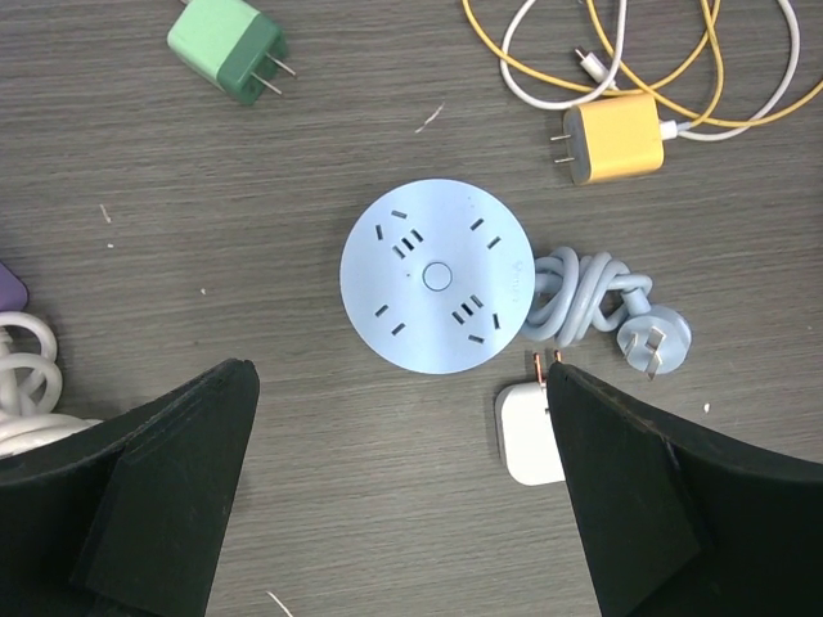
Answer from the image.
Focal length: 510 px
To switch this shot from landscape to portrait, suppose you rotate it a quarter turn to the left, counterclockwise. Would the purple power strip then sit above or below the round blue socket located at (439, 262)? Below.
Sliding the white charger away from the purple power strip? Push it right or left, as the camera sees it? Right.
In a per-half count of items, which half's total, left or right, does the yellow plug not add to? Left.
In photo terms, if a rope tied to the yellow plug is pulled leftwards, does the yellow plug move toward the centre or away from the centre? Toward the centre.
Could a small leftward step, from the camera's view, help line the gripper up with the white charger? No.
